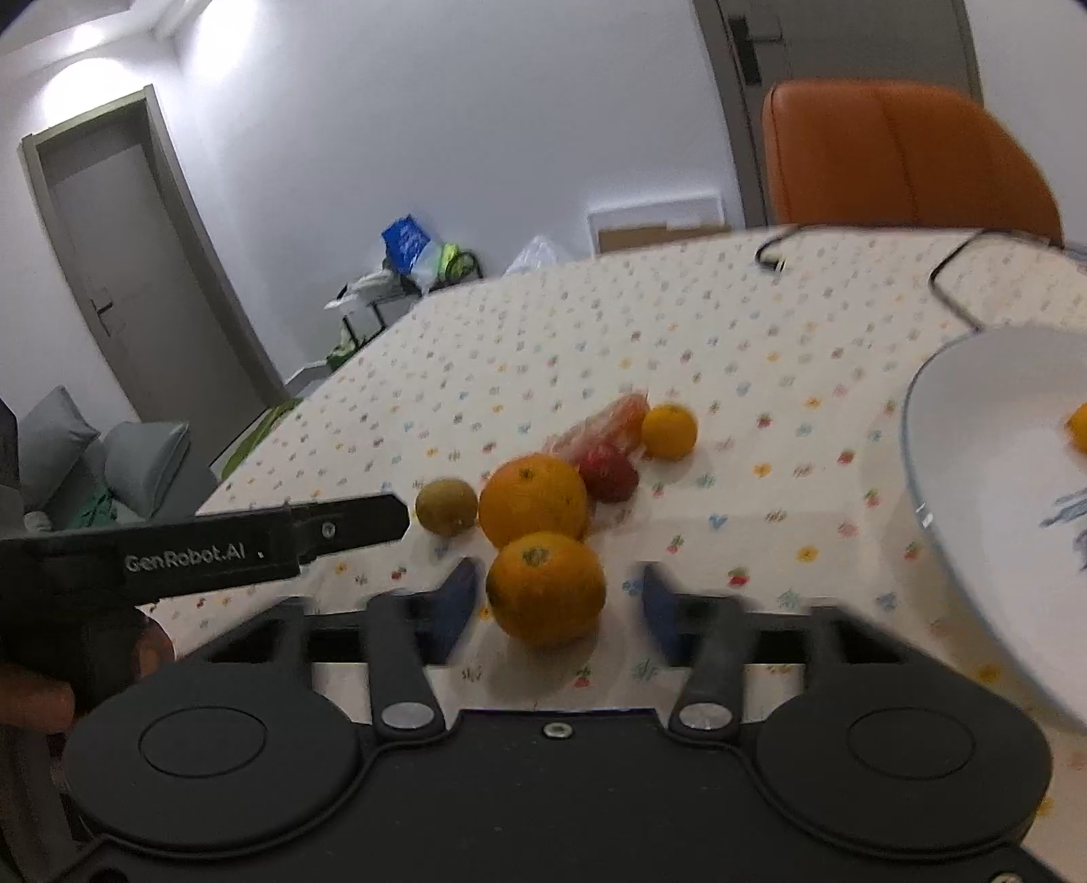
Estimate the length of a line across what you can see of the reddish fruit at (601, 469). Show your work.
Physical size ~ 2.5 cm
Edges: (587, 451), (626, 499)
Apparent size = sqrt((626 - 587)**2 + (499 - 451)**2) = 62 px
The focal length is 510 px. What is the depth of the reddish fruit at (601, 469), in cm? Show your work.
Distance from the camera = focal length * physical size / apparent size = 510 * 2.5 / 62 = 20.6 cm
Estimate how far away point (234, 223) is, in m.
2.055
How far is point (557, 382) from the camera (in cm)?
30.5
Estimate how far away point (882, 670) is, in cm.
5.9
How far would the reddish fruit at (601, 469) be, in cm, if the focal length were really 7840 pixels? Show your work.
Distance from the camera = focal length * physical size / apparent size = 7840 * 2.5 / 62 = 316.1 cm
